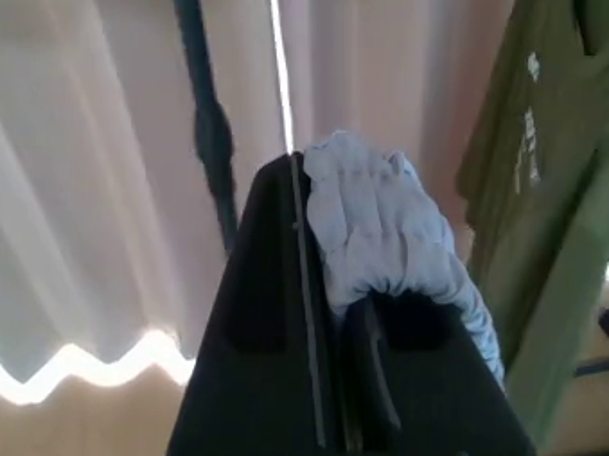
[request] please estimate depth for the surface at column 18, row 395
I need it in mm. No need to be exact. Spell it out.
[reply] One thousand one hundred eleven millimetres.
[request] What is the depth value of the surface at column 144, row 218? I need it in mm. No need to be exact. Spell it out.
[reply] Eight hundred forty-six millimetres.
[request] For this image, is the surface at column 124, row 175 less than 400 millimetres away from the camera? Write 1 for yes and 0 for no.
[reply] 0
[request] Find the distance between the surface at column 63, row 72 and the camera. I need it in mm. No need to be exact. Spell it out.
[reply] Six hundred fifty-two millimetres.
